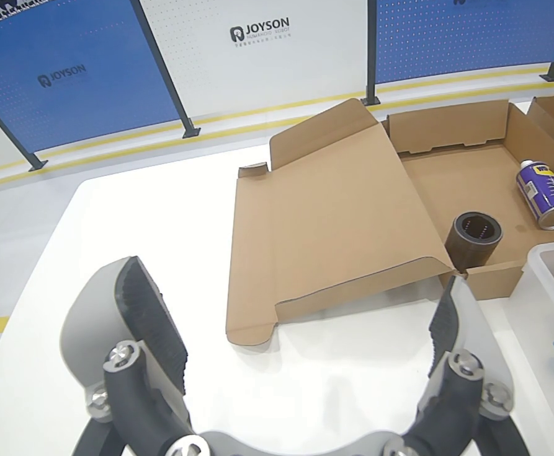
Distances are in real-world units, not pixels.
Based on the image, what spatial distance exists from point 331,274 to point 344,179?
167 mm

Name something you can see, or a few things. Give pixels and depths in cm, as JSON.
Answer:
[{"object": "smooth white worktop", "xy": [90, 243], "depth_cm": 53.1}]

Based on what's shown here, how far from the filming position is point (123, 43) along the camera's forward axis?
2.161 m

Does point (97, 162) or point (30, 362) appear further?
point (97, 162)

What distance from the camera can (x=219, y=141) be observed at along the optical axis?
7.672 ft

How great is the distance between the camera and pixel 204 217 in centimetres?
52.0

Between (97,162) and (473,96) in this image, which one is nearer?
(473,96)

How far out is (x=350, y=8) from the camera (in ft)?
6.577

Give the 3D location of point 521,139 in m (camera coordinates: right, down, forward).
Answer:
(0.392, -0.145, 0.457)

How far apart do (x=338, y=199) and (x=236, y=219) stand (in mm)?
170

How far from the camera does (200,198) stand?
0.558 metres

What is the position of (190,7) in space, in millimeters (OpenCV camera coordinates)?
(-552, -1415, 2015)

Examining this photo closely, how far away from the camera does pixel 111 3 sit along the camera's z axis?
199.9 centimetres

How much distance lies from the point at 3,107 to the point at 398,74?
10.266 feet

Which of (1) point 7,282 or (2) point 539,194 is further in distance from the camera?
(1) point 7,282

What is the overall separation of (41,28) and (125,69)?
0.561 m

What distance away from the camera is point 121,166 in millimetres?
2398

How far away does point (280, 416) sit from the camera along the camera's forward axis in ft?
0.928
